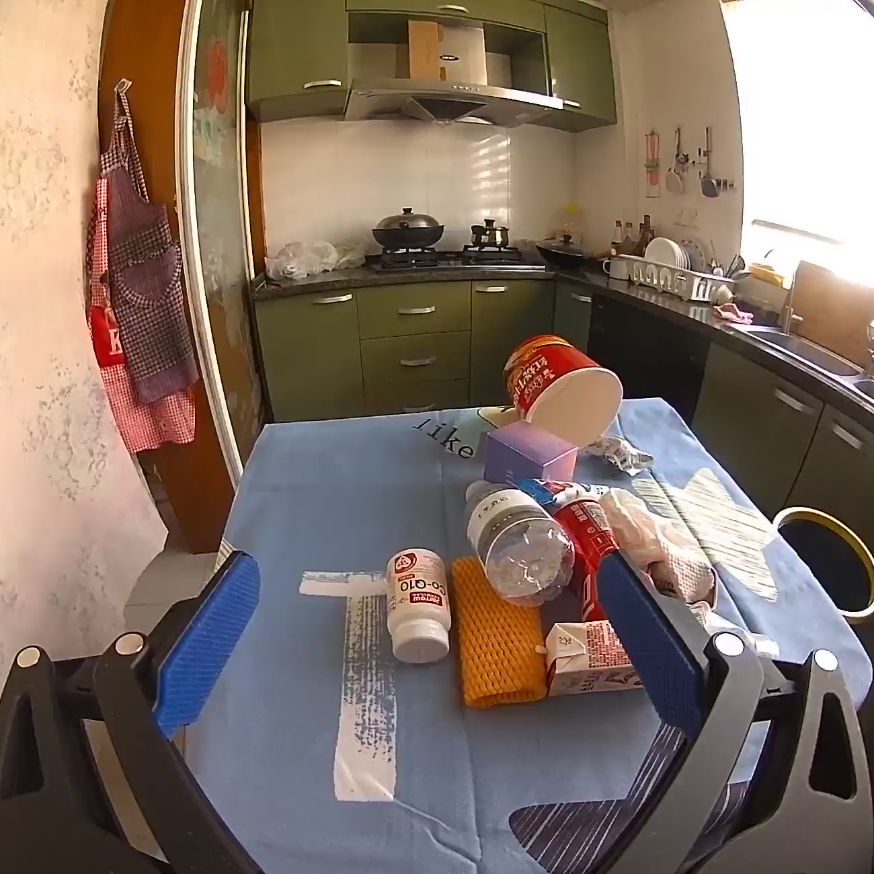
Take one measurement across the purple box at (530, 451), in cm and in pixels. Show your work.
Real size ~ 9.6 cm
Edge pixels: (483, 455), (577, 448)
Size in pixels = sqrt((577 - 483)**2 + (455 - 448)**2) = 94 px
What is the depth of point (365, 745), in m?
0.220
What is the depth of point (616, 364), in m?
1.375
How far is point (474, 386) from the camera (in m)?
1.832
